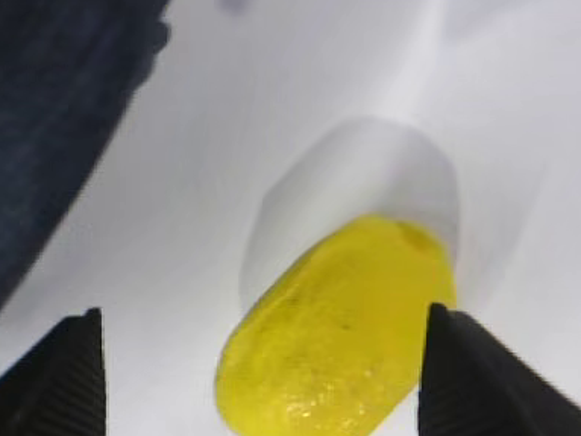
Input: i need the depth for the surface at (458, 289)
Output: about 22 cm
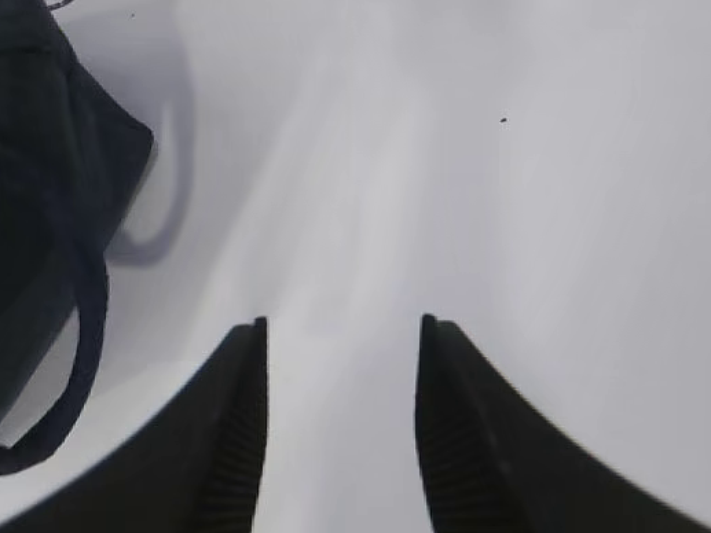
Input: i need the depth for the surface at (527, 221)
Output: about 43 cm
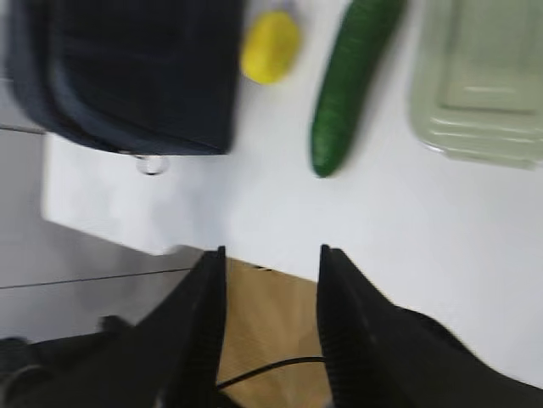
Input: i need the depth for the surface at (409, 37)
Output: about 33 cm
